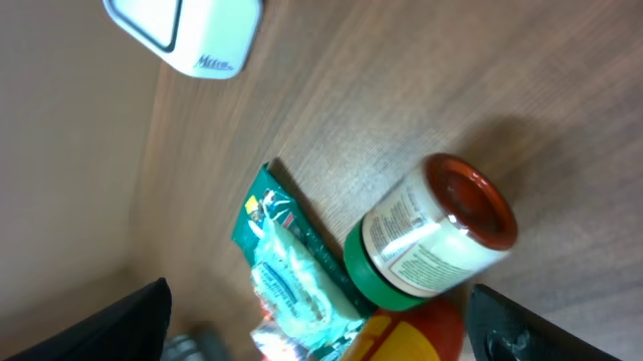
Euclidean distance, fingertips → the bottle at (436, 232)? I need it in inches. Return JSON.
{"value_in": 3.4}

